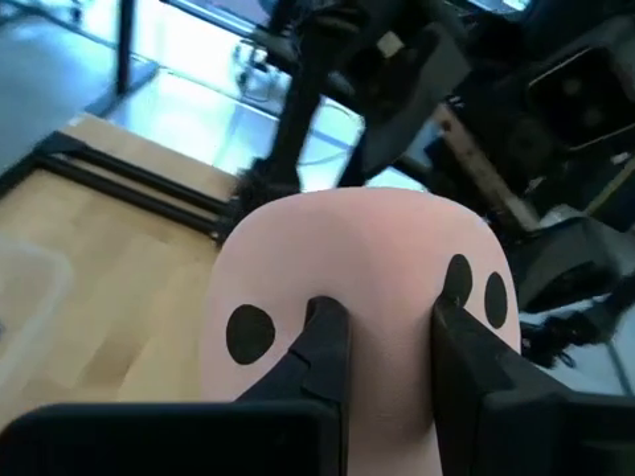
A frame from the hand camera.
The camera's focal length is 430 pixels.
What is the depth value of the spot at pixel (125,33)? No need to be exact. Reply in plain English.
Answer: From the lens, the spot at pixel (125,33) is about 260 centimetres away.
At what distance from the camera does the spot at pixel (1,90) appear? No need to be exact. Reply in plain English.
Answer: The estimated depth of the spot at pixel (1,90) from the camera is 216 centimetres.
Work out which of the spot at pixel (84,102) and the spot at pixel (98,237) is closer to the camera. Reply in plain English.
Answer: Of the spot at pixel (84,102) and the spot at pixel (98,237), nearest the camera position is the spot at pixel (98,237).
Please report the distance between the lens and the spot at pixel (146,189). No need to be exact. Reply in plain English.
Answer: The distance between the lens and the spot at pixel (146,189) is 78 centimetres.
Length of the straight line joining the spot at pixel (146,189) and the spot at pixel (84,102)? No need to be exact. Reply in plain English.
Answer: Measured point to point, the spot at pixel (146,189) and the spot at pixel (84,102) are 193 centimetres apart.
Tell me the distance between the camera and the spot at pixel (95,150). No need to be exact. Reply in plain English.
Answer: Measured from the camera, the spot at pixel (95,150) is 78 centimetres away.
